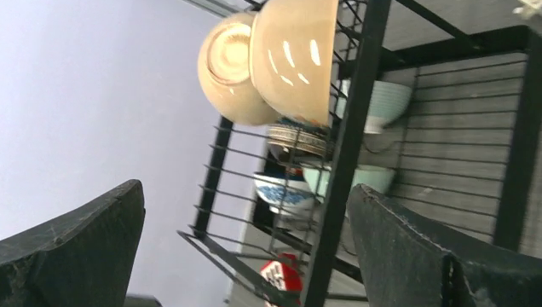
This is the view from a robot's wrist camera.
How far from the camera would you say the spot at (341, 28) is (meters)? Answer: 0.237 m.
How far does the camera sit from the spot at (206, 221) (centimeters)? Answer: 39.9 cm.
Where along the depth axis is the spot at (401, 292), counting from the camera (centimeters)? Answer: 10.0 cm.
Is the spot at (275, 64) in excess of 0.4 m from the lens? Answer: No.
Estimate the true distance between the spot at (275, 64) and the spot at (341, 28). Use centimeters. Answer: 4.8 cm.
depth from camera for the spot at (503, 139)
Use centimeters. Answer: 39.7 cm.
